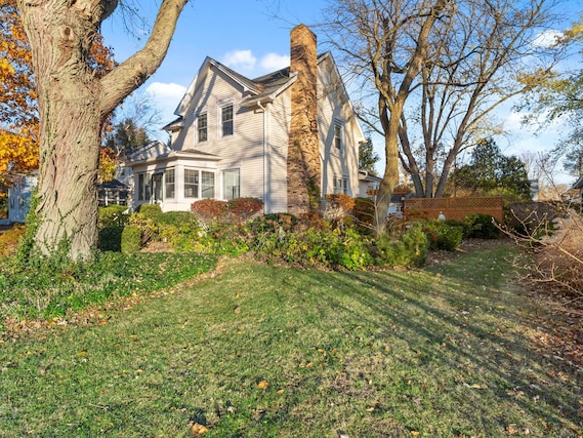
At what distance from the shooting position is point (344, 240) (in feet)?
28.1

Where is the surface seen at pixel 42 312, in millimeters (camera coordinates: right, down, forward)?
(-3364, 1259, 4673)

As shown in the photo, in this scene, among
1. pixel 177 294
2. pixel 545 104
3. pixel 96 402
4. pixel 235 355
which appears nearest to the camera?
pixel 96 402

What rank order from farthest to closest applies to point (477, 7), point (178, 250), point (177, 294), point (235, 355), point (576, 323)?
point (477, 7) → point (178, 250) → point (177, 294) → point (576, 323) → point (235, 355)

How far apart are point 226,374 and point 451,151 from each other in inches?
829

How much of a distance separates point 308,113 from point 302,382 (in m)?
13.9

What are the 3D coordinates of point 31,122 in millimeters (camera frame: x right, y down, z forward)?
(-8097, -2997, 10752)

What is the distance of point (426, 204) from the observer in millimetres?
20318

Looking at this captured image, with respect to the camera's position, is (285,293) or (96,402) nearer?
(96,402)

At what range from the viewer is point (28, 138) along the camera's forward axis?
29.8ft

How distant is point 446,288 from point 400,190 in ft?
108

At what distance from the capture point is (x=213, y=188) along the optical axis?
16080 mm

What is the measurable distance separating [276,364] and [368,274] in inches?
182

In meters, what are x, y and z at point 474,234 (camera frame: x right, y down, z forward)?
(8.38, 0.70, 16.27)

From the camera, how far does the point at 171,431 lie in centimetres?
241

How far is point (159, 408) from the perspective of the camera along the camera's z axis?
267 centimetres

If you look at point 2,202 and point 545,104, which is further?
point 2,202

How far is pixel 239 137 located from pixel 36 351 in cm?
1283

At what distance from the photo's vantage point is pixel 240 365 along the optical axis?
11.1 feet

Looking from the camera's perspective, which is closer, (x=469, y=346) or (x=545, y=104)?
(x=469, y=346)

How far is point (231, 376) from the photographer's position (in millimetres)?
3168

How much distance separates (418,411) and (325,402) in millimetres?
698

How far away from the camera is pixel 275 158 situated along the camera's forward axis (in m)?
14.9
